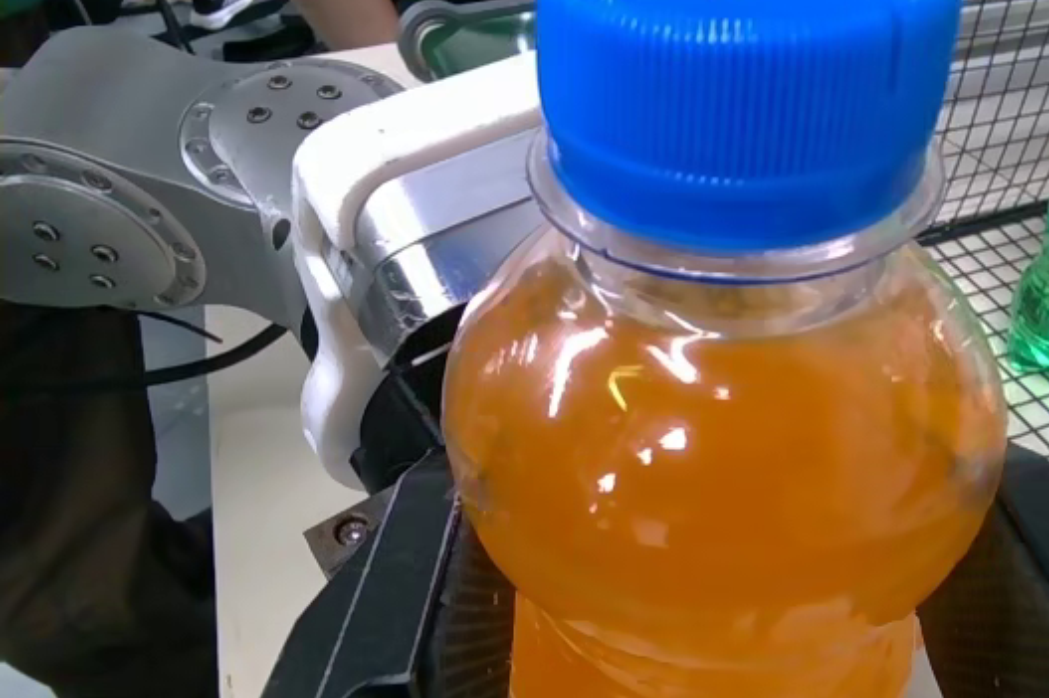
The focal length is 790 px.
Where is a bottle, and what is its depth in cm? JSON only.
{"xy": [723, 404], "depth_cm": 6.1}
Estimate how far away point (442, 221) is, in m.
0.116
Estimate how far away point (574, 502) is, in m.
0.064
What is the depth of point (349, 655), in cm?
6.1
